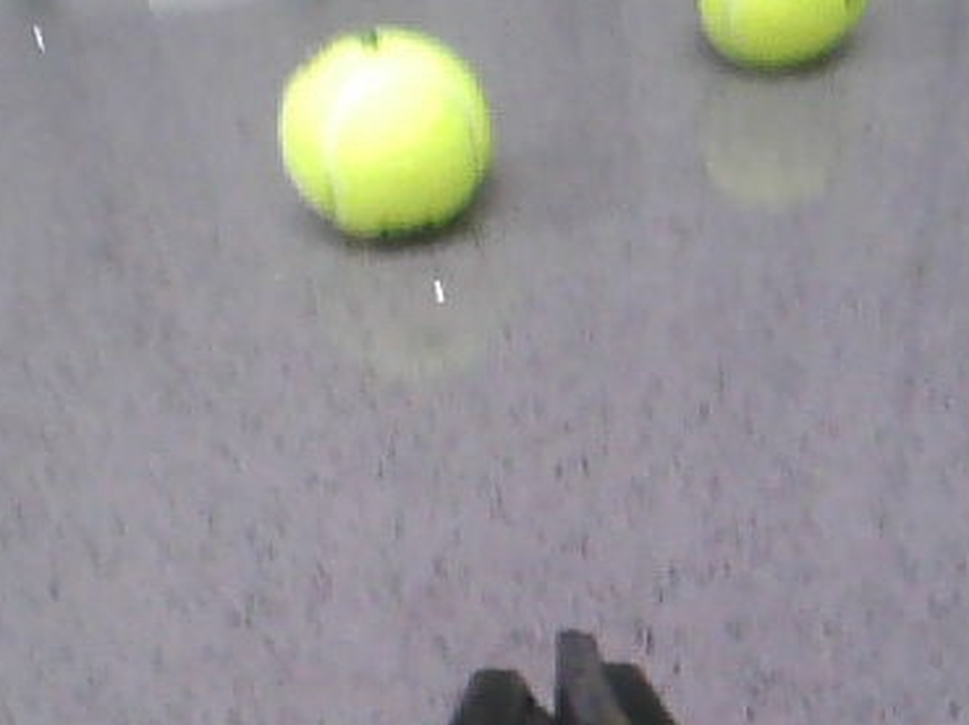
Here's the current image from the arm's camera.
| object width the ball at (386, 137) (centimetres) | 7.1 |
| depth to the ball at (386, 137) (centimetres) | 41.0 |
